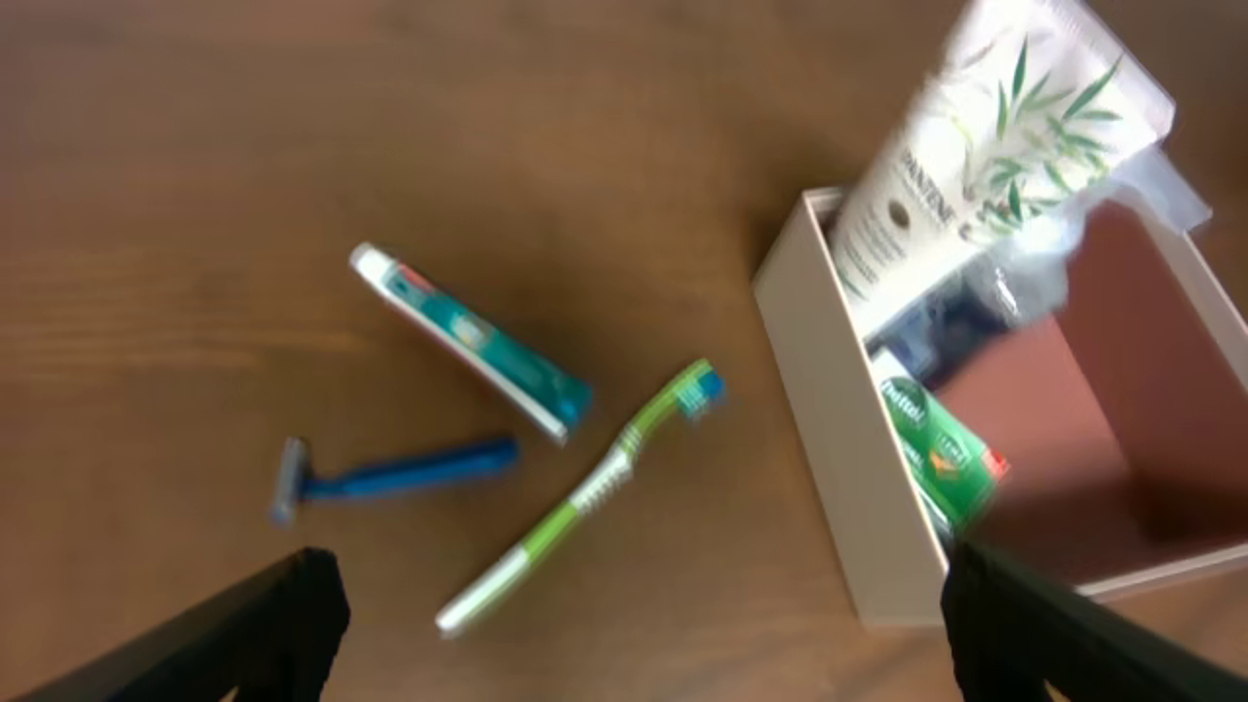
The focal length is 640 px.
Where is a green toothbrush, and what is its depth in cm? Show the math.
Location: (695, 389)
Edge pixels: (438, 626), (715, 371)
Span in pixels = √((715 − 438)² + (626 − 371)²) = 377 px
Physical span ≈ 18.7 cm
Distance = focal length × physical span / span in pixels = 640 × 18.7 / 377 = 31.7 cm
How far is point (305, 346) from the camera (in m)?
0.34
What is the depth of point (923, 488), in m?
0.31
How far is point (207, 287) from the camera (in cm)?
34.7
